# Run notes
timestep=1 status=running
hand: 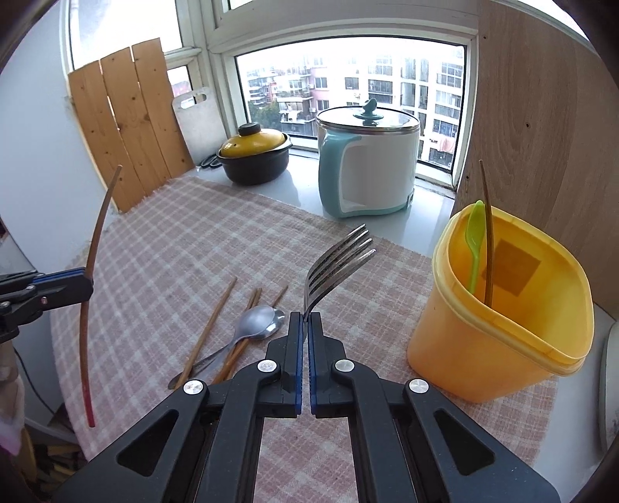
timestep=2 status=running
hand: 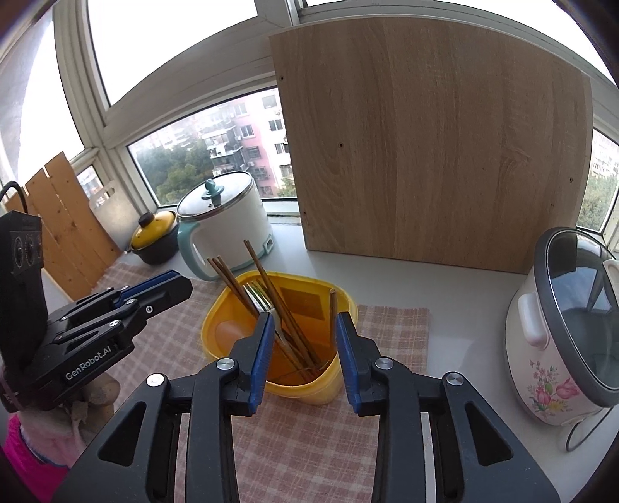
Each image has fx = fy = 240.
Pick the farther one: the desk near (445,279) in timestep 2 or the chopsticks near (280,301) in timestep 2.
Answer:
desk
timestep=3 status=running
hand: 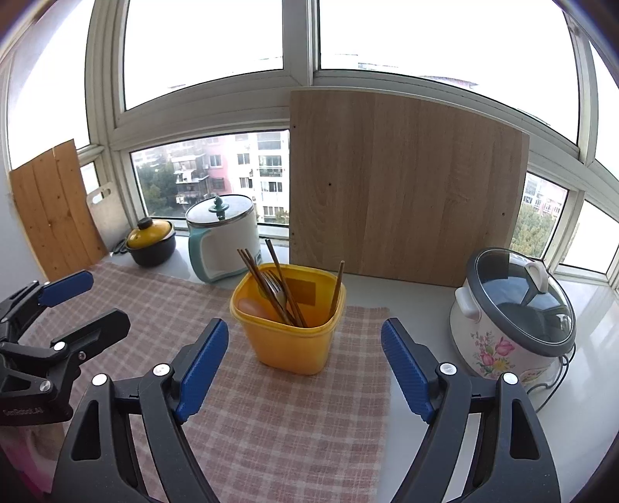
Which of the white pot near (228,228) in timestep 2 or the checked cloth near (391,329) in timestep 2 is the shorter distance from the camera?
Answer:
checked cloth
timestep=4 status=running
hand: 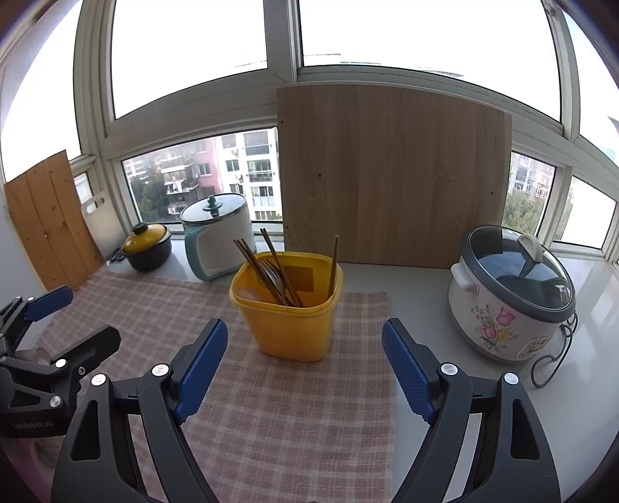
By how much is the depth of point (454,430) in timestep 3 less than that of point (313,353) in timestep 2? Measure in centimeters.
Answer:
22.5
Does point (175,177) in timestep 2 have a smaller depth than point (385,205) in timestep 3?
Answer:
no
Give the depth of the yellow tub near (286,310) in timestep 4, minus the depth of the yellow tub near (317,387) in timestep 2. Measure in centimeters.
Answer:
10.5
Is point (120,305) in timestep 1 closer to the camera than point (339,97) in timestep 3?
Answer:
yes
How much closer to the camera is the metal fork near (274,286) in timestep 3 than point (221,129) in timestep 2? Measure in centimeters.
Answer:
14.6
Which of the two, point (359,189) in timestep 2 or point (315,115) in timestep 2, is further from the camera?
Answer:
point (359,189) in timestep 2
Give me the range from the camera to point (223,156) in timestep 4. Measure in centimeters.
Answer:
61.2
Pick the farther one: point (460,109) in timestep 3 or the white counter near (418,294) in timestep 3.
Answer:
white counter near (418,294) in timestep 3
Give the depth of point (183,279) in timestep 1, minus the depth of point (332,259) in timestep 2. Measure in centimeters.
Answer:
-13.1
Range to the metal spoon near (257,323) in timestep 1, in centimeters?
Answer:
24.5
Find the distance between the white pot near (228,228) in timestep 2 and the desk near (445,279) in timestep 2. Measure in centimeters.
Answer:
39.0
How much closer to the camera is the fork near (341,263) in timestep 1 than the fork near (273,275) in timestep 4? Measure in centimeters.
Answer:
22.6
